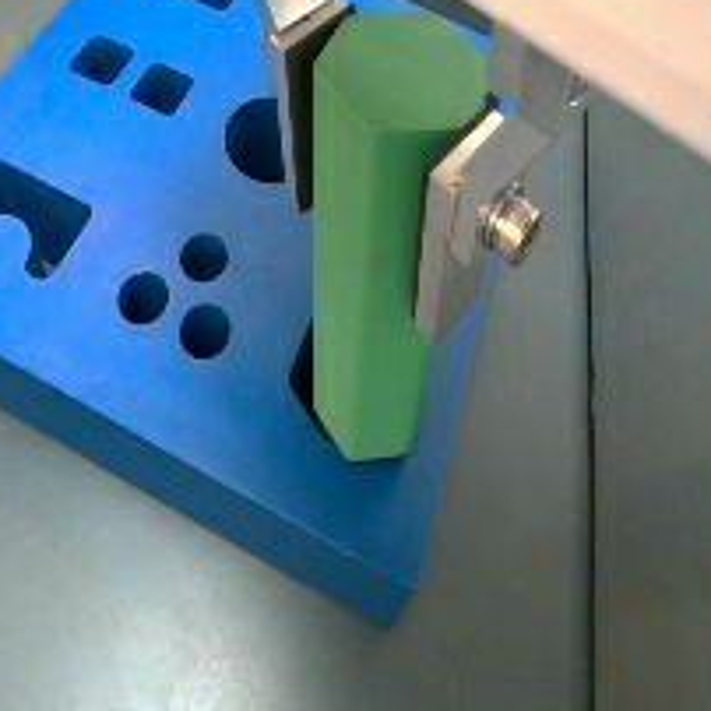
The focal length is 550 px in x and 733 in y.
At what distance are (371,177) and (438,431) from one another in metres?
0.10

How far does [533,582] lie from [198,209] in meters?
0.18

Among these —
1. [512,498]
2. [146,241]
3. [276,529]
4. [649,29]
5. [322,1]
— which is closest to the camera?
[649,29]

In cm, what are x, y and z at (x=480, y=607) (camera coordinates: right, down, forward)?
(5.1, 7.8, 22.7)

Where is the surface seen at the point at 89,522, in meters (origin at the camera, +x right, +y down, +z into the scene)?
(-0.107, 0.051, 0.221)

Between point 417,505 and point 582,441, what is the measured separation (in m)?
0.12

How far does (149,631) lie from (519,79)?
0.19 meters

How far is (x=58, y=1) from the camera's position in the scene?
34.6 centimetres

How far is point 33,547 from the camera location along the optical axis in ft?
0.70

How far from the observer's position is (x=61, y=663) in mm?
200

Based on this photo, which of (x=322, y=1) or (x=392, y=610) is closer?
(x=322, y=1)

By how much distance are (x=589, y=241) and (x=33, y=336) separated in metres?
0.28

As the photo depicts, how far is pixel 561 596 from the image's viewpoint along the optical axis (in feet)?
0.76

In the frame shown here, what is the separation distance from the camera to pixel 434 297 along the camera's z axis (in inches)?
5.06

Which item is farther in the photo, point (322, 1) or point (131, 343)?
point (131, 343)

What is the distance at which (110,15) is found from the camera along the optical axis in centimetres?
27.0

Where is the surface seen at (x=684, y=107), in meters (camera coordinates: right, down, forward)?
(0.039, -0.022, 0.064)

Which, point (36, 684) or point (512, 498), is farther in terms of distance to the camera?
point (512, 498)

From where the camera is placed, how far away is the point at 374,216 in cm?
12.3

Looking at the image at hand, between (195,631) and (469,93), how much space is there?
0.17 meters

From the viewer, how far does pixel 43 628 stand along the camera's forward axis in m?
0.20

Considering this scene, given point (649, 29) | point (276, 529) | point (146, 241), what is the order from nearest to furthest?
point (649, 29), point (276, 529), point (146, 241)

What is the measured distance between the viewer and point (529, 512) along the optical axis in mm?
246
